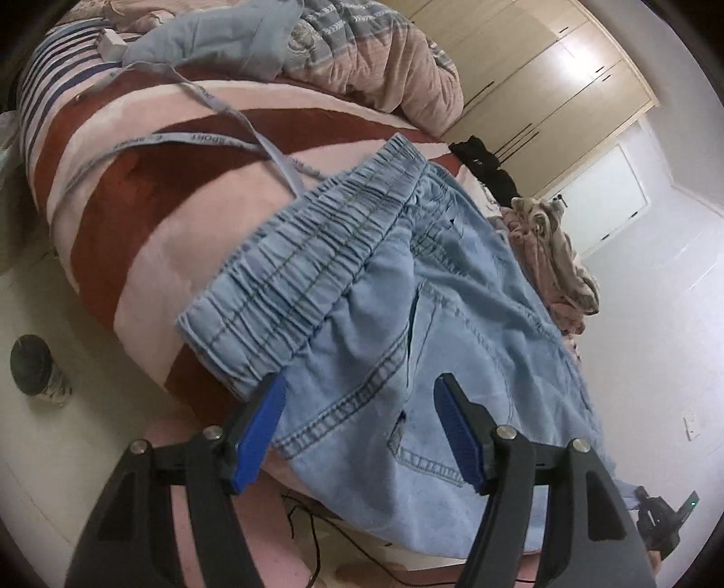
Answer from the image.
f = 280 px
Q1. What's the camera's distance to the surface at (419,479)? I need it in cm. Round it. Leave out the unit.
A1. 12

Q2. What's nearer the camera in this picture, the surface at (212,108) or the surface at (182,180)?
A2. surface at (182,180)

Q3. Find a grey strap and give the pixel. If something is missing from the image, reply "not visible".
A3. (181,136)

